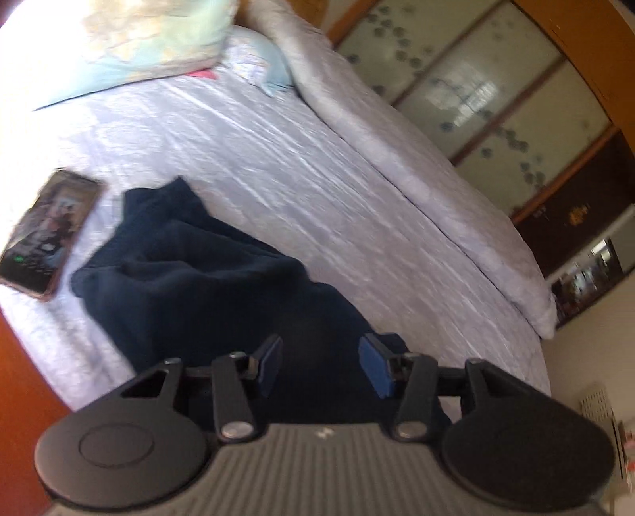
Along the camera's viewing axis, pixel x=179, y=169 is 377 millimeters out.
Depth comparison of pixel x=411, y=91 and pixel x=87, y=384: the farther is pixel x=411, y=91.
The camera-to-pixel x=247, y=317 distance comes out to 256 millimeters.
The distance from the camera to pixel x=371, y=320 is 444 millimeters.
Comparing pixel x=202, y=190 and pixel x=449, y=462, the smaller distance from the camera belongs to pixel x=449, y=462.
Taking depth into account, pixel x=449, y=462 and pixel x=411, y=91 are 2350 millimeters apart.
